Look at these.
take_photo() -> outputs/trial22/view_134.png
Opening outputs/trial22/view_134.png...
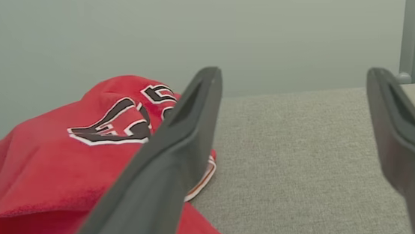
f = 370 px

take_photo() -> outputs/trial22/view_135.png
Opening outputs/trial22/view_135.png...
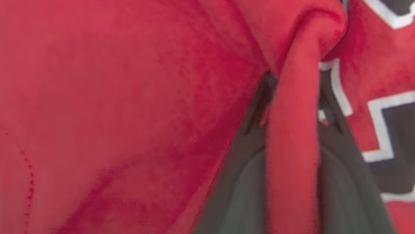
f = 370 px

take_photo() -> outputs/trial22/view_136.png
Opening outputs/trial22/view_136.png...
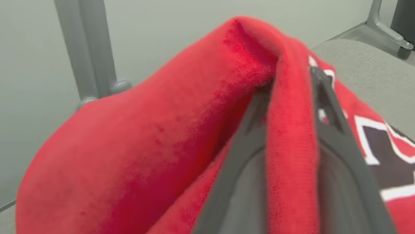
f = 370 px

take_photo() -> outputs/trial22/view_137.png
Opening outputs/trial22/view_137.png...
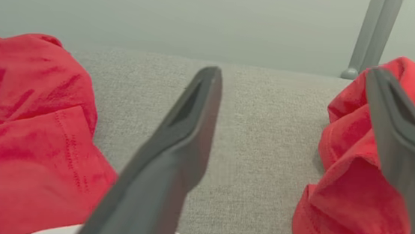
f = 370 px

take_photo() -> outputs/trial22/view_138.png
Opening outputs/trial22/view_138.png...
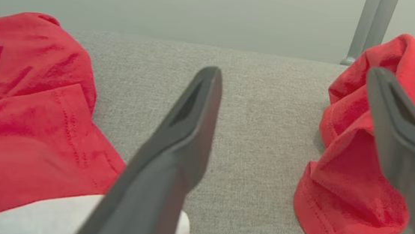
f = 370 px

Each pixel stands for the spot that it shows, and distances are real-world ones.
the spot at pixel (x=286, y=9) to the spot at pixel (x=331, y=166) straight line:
55 centimetres
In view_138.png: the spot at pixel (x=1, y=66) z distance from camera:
29 centimetres
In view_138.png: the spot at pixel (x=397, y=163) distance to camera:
8 centimetres
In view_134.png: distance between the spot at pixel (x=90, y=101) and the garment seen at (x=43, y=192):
16 centimetres
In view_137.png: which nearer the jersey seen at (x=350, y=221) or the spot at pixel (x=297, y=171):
the jersey seen at (x=350, y=221)
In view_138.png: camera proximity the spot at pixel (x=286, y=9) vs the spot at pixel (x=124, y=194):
the spot at pixel (x=124, y=194)
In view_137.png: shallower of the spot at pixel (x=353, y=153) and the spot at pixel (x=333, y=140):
the spot at pixel (x=353, y=153)
